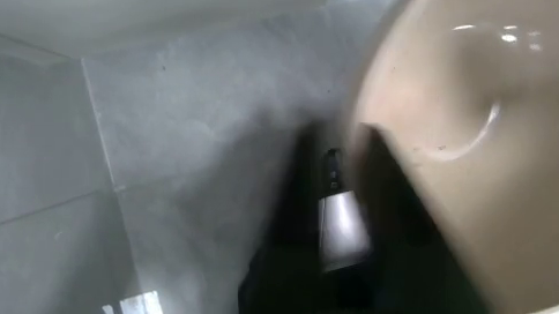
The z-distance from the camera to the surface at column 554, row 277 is 12.5 centimeters.
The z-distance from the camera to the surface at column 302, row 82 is 66.8 centimeters.
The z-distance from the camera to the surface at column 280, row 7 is 55.4 centimeters.
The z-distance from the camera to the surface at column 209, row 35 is 64.5 centimeters.
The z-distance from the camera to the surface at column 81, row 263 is 56.8 centimeters.
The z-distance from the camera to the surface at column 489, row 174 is 14.2 centimeters.
